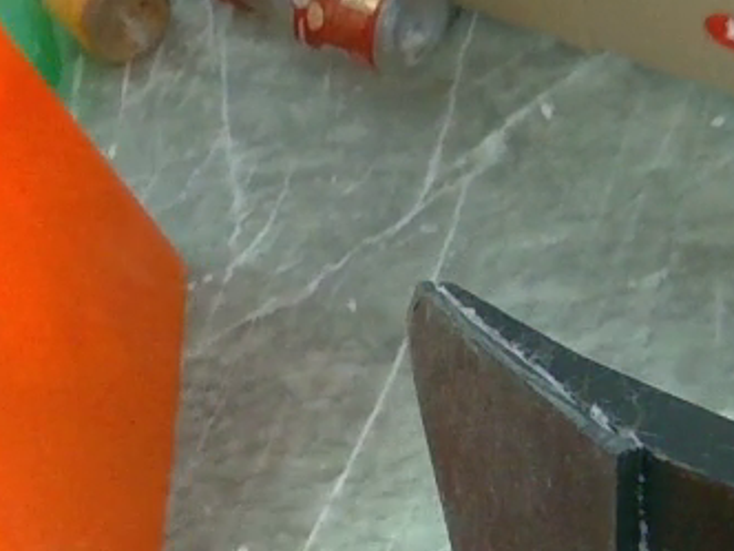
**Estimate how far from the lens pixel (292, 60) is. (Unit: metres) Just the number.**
0.570

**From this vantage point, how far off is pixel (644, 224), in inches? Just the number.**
18.7

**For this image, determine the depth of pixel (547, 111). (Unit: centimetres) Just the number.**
51.2

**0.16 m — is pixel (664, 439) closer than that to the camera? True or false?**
True.

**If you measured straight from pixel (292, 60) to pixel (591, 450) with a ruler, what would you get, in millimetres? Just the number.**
502

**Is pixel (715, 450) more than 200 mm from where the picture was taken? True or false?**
False.

